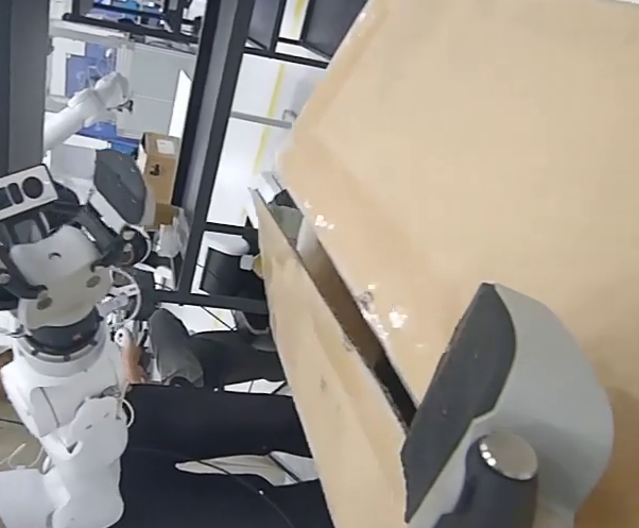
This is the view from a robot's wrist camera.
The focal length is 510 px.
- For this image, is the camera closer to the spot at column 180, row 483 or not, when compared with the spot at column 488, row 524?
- nope
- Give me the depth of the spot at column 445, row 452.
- around 0.084 metres
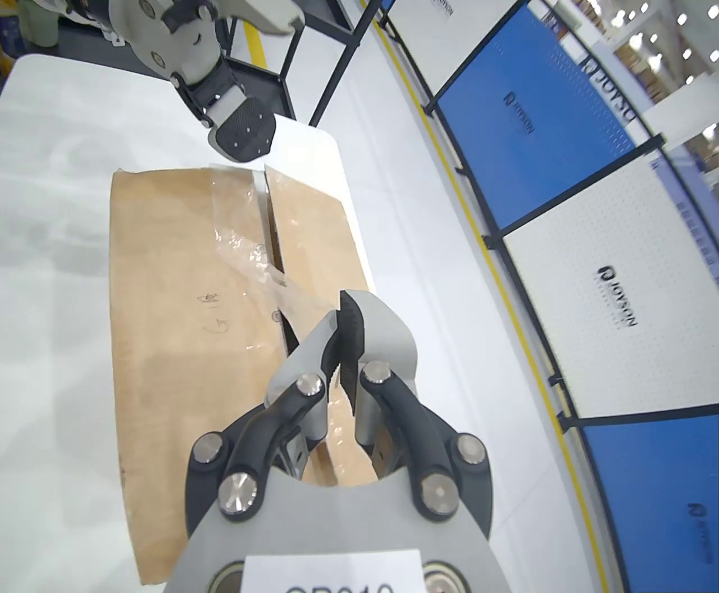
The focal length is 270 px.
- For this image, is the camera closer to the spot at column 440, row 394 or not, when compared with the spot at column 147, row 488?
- nope
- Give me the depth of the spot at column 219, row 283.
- around 0.223 metres
